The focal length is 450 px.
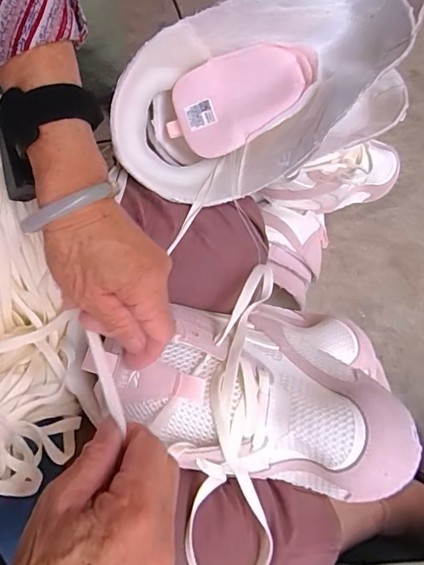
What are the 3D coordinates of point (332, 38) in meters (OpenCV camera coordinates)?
(0.097, -0.202, 0.359)

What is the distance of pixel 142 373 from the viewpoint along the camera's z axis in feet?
1.064

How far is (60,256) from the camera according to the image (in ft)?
0.852

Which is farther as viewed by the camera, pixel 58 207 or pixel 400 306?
pixel 400 306

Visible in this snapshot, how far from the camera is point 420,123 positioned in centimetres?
82.0

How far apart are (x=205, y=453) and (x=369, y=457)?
0.098m

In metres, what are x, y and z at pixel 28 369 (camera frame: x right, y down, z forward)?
(-0.142, 0.063, 0.346)

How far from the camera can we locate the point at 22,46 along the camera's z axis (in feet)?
0.746

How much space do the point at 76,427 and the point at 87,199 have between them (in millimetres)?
193

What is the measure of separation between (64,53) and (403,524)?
2.093ft

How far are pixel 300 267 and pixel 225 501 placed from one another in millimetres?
307

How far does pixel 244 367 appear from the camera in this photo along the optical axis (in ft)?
1.086

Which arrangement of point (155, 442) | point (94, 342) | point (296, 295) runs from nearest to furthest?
1. point (155, 442)
2. point (94, 342)
3. point (296, 295)

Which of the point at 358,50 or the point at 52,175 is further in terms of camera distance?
the point at 358,50

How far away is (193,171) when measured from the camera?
40.4 centimetres

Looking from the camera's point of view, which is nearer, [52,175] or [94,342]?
[52,175]

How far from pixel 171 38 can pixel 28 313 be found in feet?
0.832

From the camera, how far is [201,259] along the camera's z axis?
14.33 inches

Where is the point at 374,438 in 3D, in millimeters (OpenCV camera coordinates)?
(94, 89, 315)

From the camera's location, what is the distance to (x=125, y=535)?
0.237m

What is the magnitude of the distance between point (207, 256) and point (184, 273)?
23mm

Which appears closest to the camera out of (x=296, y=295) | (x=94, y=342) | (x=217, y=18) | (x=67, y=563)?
(x=67, y=563)

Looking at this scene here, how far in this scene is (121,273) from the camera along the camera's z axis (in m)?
0.264
